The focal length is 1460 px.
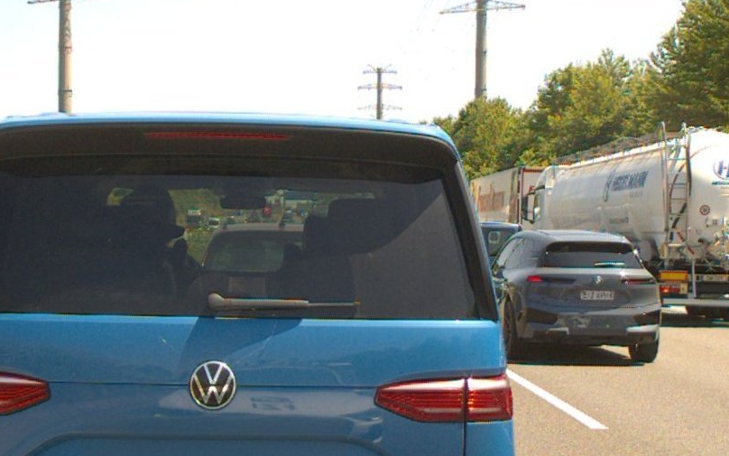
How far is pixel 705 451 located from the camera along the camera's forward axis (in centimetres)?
1090

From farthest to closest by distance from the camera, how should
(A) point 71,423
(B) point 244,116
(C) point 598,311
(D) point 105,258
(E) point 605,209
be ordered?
(E) point 605,209, (C) point 598,311, (B) point 244,116, (D) point 105,258, (A) point 71,423

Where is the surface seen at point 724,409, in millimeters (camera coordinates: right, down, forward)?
(3353, 1618, 13731)

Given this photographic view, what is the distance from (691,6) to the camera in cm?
7551

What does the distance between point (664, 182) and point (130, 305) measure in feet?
86.3

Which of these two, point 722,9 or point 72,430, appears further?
point 722,9

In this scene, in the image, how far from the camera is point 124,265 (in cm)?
419

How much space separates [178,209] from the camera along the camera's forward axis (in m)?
5.09

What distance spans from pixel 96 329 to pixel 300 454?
2.18 ft

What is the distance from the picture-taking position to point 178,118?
160 inches

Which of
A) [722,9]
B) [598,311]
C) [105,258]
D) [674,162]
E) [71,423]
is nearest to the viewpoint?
[71,423]

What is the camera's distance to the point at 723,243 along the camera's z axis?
94.5 ft

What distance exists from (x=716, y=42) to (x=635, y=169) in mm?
38104

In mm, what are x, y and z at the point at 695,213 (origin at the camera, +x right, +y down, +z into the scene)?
(6528, -276, 29090)

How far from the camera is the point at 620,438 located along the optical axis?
1166 cm

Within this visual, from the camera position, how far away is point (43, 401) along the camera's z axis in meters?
4.02

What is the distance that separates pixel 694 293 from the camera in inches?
1148

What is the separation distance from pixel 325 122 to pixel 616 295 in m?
15.1

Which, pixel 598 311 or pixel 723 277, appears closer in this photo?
pixel 598 311

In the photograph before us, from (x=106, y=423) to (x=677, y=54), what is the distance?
239 feet

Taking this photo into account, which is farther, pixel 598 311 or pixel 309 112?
pixel 598 311

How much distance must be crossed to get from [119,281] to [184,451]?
0.53 m

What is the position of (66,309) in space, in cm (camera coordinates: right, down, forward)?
(-85, 22, 411)
